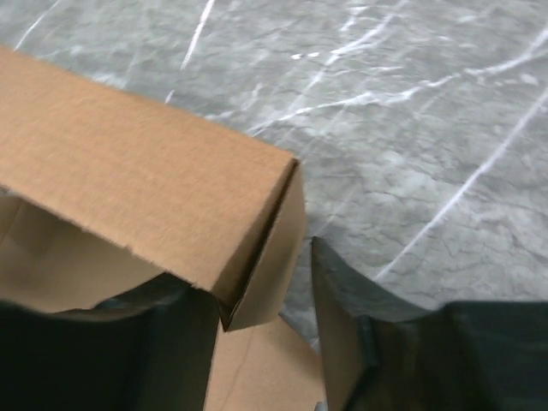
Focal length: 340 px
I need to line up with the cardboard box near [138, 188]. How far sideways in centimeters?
3.3 cm to the left
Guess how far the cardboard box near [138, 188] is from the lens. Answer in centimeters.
9.2 cm
